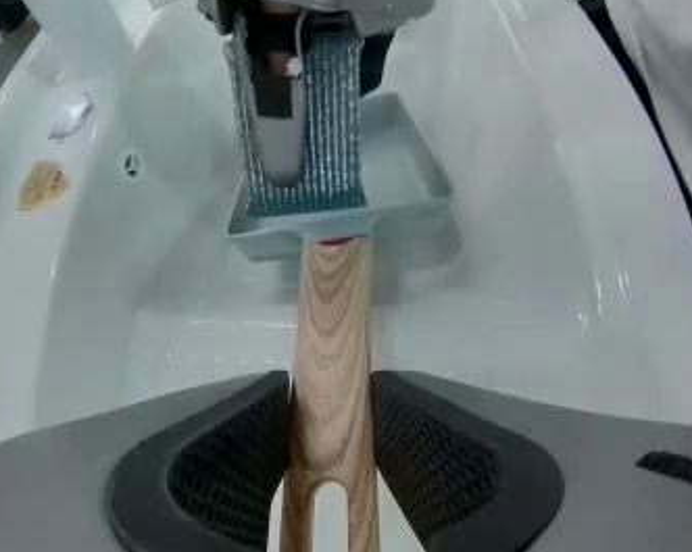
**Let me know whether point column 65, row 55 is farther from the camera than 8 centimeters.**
Yes

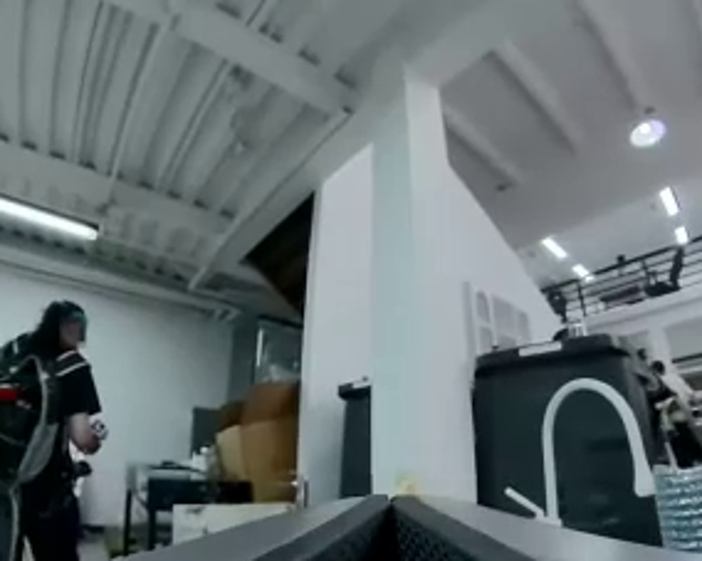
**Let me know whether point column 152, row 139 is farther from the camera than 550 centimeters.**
No

